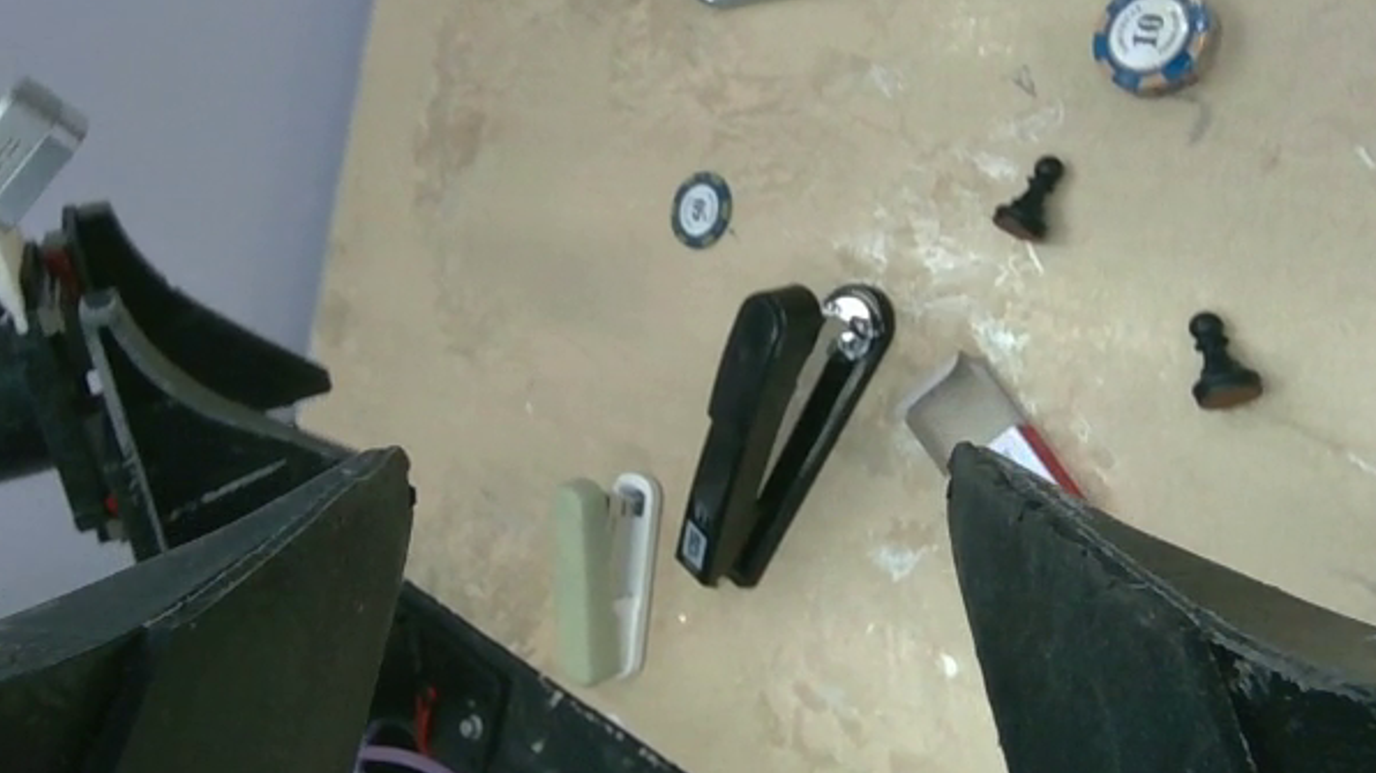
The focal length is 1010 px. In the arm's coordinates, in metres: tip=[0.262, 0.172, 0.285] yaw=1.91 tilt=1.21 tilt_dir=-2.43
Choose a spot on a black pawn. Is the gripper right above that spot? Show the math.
Black pawn: pixel (1229, 384)
Where the gripper would land: (1225, 562)
Gap right in the image ≈ 0.015 m
Gap up in the image ≈ 0.056 m
Image right, in the arm's axes = (cos(yaw), sin(yaw)) = (cos(1.91), sin(1.91)) = (-0.333, 0.943)
Image up, in the arm's axes = (-sin(yaw), cos(yaw)) = (-0.943, -0.333)
Move = gap right · image right + gap up · image up = 0.015 · (-0.333, 0.943) + 0.056 · (-0.943, -0.333) = (-0.058, -0.005) m
New position = tip + move = (0.262, 0.172) + (-0.058, -0.005) = (0.204, 0.167) m
Length of the move = √((-0.058)² + (-0.005)²) = 0.058 m
Lined up (within 0.02 m)? 0.058 ≥ 0.02, so no
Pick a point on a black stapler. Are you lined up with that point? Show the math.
Black stapler: pixel (739, 515)
Where the gripper would land: (1225, 562)
Gap right in the image ≈ -0.187 m
Gap up in the image ≈ 0.025 m
Image right, in the arm's axes = (cos(yaw), sin(yaw)) = (cos(1.91), sin(1.91)) = (-0.333, 0.943)
Image up, in the arm's axes = (-sin(yaw), cos(yaw)) = (-0.943, -0.333)
Move = gap right · image right + gap up · image up = -0.187 · (-0.333, 0.943) + 0.025 · (-0.943, -0.333) = (0.039, -0.185) m
New position = tip + move = (0.262, 0.172) + (0.039, -0.185) = (0.301, -0.013) m
Length of the move = √(0.039² + (-0.185)²) = 0.189 m
Lined up (within 0.02 m)? 0.189 ≥ 0.02, so no
